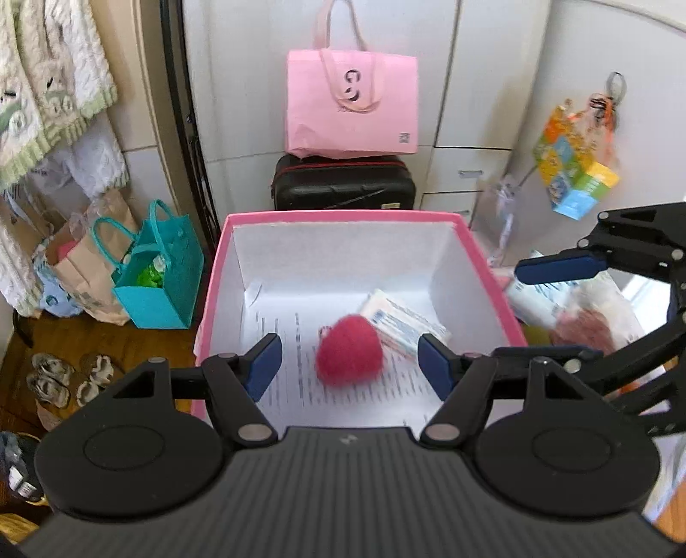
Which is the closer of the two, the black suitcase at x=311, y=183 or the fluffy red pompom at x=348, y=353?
The fluffy red pompom.
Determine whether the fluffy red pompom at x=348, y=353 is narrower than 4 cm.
No.
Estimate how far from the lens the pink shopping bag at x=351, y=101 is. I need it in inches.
26.6 in.
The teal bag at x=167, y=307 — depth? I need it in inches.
28.4 in.
